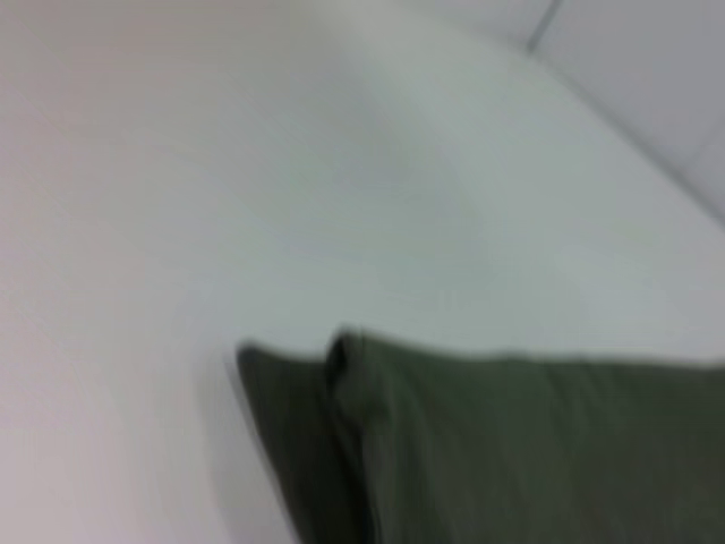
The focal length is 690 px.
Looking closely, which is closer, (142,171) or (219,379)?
(219,379)

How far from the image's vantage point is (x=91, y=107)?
1.446 feet

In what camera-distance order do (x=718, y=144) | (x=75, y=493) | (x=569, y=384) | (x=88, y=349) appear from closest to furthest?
1. (x=75, y=493)
2. (x=88, y=349)
3. (x=569, y=384)
4. (x=718, y=144)

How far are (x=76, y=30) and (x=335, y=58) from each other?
297mm

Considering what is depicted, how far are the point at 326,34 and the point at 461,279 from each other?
1.381ft

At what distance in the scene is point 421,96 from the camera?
77.9 cm

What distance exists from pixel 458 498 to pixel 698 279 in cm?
52.8

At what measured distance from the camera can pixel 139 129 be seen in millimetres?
446

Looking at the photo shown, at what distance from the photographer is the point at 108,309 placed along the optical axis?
0.314m

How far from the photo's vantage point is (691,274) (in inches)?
28.94

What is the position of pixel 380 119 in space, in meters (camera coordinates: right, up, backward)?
(0.024, 0.151, -0.664)

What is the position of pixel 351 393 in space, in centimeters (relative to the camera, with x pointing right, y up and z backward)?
(-0.1, -5.6, -32.8)

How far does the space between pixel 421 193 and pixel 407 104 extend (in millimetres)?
195

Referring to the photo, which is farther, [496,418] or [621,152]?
[621,152]

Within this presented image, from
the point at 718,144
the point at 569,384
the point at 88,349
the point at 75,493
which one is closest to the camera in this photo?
the point at 75,493

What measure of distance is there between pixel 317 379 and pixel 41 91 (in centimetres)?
25.6

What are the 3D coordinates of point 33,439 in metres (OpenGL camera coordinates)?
(-0.116, -0.059, -0.251)

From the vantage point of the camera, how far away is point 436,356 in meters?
0.395

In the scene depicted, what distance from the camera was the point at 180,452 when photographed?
0.274m

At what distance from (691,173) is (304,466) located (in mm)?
917

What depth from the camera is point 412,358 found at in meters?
0.380

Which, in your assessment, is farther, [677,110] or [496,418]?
[677,110]

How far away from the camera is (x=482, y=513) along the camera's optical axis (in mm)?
318
